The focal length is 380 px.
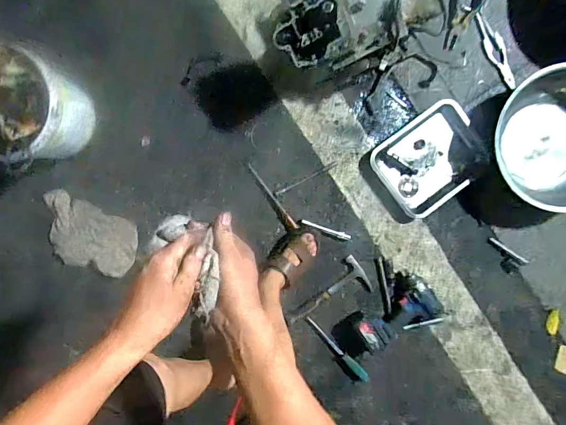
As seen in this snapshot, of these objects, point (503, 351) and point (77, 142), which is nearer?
point (77, 142)

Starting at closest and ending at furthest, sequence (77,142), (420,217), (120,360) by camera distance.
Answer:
(120,360)
(77,142)
(420,217)

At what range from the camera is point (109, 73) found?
3.531ft

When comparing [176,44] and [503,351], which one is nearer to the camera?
[176,44]

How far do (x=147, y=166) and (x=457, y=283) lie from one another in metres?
0.977

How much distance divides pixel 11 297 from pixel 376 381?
113.7 cm

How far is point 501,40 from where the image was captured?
3.569ft

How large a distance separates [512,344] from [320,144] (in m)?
0.871

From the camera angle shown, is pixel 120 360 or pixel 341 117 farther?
pixel 341 117

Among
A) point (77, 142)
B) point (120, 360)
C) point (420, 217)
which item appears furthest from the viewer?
point (420, 217)

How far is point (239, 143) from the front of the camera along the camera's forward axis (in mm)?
1109

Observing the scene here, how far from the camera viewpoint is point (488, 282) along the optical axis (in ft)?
3.973

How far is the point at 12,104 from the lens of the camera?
813 millimetres

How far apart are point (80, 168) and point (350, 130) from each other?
2.595ft

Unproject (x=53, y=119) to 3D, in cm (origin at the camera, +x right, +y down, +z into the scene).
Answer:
(-52.3, -21.2, 84.7)

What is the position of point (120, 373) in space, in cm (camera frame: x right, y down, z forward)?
(-15.3, 15.2, 35.3)

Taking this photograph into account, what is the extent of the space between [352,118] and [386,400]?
2.804 feet

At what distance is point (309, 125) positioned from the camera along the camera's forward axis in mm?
1098

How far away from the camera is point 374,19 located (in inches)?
33.89

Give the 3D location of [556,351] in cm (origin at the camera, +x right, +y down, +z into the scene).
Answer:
(84.1, 42.9, 121.2)

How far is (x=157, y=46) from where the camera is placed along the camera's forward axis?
3.506ft

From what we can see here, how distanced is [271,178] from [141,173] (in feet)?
1.273

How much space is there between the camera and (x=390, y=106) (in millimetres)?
1110
